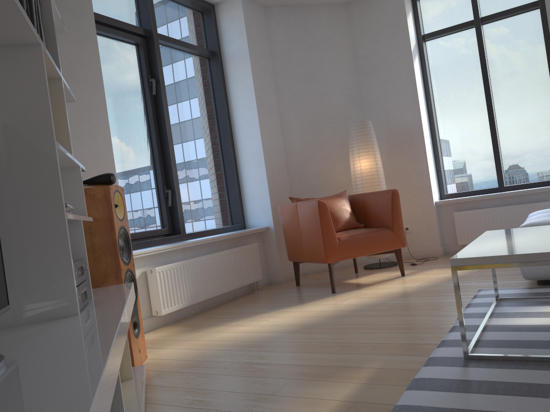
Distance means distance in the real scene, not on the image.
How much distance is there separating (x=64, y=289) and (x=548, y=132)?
5110 millimetres

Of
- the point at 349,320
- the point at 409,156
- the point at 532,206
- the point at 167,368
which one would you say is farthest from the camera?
the point at 409,156

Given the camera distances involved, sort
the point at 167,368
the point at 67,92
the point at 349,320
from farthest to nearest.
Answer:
1. the point at 349,320
2. the point at 167,368
3. the point at 67,92

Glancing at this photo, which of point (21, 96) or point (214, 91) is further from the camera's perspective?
point (214, 91)

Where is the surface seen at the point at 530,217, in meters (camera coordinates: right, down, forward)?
(2.00, 0.09, 3.88)

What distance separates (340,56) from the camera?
5.68 m

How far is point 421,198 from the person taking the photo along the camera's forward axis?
5444 millimetres

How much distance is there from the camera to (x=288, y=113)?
551cm

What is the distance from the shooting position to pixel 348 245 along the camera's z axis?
4.18 metres

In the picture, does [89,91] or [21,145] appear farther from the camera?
[89,91]

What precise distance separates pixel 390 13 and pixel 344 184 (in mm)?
1944

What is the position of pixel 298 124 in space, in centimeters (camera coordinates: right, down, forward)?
(26, -90, 553)

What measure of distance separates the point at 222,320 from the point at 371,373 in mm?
1742

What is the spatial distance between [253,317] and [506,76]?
3865mm

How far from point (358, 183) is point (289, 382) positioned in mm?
3281

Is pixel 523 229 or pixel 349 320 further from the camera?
pixel 349 320

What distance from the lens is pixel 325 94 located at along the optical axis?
5621 mm

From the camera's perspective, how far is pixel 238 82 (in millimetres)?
5188

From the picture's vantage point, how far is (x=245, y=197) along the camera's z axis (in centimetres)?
524

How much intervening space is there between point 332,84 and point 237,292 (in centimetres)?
260

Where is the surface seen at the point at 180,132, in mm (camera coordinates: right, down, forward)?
(-898, -698, 4749)

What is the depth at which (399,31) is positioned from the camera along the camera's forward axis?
17.9ft

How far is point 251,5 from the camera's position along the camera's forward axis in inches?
208
